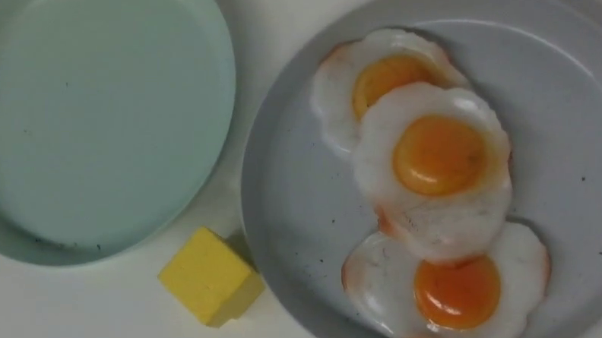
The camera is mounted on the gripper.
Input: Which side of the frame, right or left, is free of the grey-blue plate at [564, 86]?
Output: Left
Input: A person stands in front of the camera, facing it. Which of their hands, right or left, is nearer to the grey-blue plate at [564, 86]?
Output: Left
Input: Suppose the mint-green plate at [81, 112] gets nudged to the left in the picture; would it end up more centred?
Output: No
